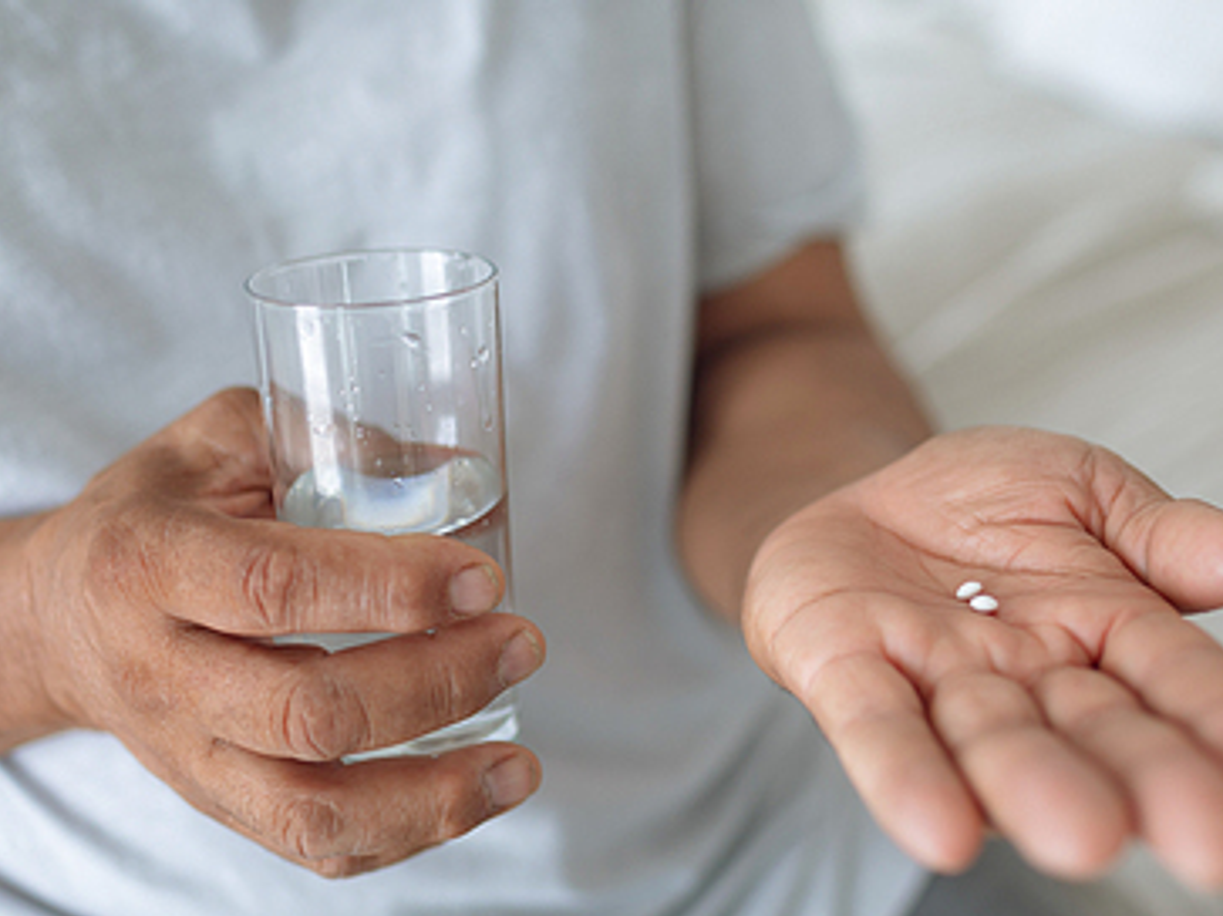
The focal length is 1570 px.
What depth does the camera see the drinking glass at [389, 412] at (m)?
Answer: 0.385 metres
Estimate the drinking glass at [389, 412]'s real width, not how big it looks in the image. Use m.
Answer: 0.056 metres
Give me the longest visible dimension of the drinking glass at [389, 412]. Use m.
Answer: 0.123 metres
